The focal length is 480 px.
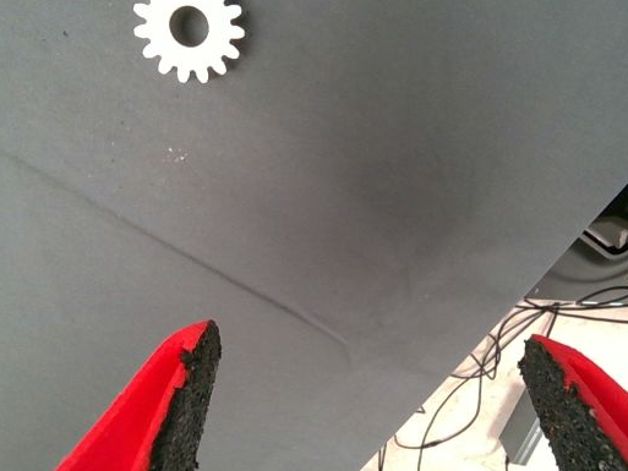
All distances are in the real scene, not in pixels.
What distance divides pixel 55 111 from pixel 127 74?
0.124ft

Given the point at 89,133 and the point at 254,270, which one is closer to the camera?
the point at 89,133

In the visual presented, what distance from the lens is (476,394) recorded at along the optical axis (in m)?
1.41

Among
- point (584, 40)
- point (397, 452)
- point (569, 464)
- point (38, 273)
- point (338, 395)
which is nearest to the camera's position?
point (569, 464)

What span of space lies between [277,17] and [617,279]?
932 millimetres

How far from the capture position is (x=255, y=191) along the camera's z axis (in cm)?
23.2

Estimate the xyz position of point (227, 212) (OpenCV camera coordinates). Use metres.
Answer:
(-0.043, -0.012, 0.236)

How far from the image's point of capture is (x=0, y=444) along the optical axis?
0.929ft

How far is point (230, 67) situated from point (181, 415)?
0.17m

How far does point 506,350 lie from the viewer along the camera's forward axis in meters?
1.35

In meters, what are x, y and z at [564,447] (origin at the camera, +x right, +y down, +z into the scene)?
(0.044, 0.037, 0.082)

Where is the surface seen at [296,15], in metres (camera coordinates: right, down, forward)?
(-0.007, -0.095, 0.204)

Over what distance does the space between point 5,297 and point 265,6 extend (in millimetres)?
195

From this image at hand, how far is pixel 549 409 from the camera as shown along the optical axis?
3.46 inches

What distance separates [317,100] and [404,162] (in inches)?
2.01

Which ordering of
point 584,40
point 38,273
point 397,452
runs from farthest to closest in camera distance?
1. point 397,452
2. point 38,273
3. point 584,40

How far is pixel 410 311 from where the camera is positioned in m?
0.26

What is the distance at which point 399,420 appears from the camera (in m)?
0.29

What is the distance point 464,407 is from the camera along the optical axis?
142.2 centimetres

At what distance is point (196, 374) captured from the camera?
85 mm

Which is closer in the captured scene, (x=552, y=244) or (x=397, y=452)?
(x=552, y=244)

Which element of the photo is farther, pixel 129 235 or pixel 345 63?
pixel 129 235
